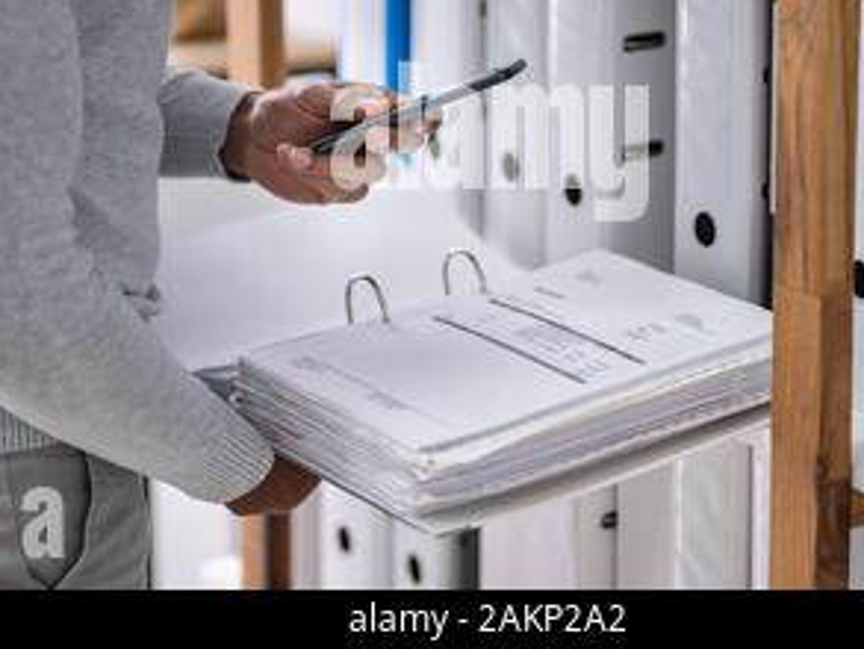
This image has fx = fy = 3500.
In this picture, how far from the camera is the mobile phone near (417,110)? Use a full sentence. In camera coordinates, the mobile phone near (417,110) has a depth of 7.8 feet.
I'm checking: pixel (535,441) further than 15 feet from the camera? Return a boolean. False
From the mobile phone near (417,110), how far is the open binder near (511,387)? Use a full sentence. In the real scene, the mobile phone near (417,110) and the open binder near (511,387) are separated by 0.7 feet, point to point.
What is the direct line distance between pixel (535,441) and pixel (729,166)? Tell me briefly. Going straight from pixel (535,441) to pixel (729,166) covers 1.2 feet.
